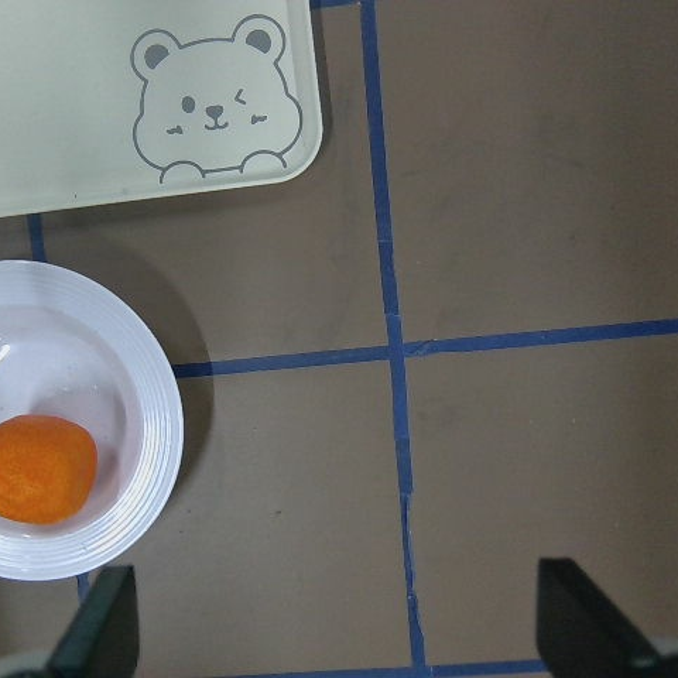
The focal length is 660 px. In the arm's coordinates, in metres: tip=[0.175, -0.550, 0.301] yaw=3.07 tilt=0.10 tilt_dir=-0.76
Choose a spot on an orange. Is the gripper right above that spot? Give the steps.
Orange: pixel (37, 458)
Spot straight below the gripper: (335, 399)
Error right in the picture ~ -0.188 m
Error up in the picture ~ -0.025 m
Picture right, in the arm's axes = (cos(yaw), sin(yaw)) = (cos(3.07), sin(3.07)) = (-0.997, 0.072)
Picture up, in the arm's axes = (-sin(yaw), cos(yaw)) = (-0.072, -0.997)
Move = error right * picture right + error up * picture up = -0.188 * (-0.997, 0.072) + (-0.025) * (-0.072, -0.997) = (0.189, 0.011) m
Goal = tip + move = (0.175, -0.550) + (0.189, 0.011) = (0.364, -0.539) m
Distance to move = sqrt(0.189**2 + 0.011**2) = 0.189 m
Lined up (within 0.02 m)? 0.189 >= 0.02, so no
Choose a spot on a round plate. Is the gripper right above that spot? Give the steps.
Round plate: pixel (3, 339)
Spot straight below the gripper: (335, 399)
Error right in the picture ~ -0.232 m
Error up in the picture ~ 0.049 m
Picture right, in the arm's axes = (cos(yaw), sin(yaw)) = (cos(3.07), sin(3.07)) = (-0.997, 0.072)
Picture up, in the arm's axes = (-sin(yaw), cos(yaw)) = (-0.072, -0.997)
Move = error right * picture right + error up * picture up = -0.232 * (-0.997, 0.072) + 0.049 * (-0.072, -0.997) = (0.228, -0.066) m
Goal = tip + move = (0.175, -0.550) + (0.228, -0.066) = (0.403, -0.616) m
Distance to move = sqrt(0.228**2 + (-0.066)**2) = 0.237 m
Lined up (within 0.02 m)? 0.237 >= 0.02, so no
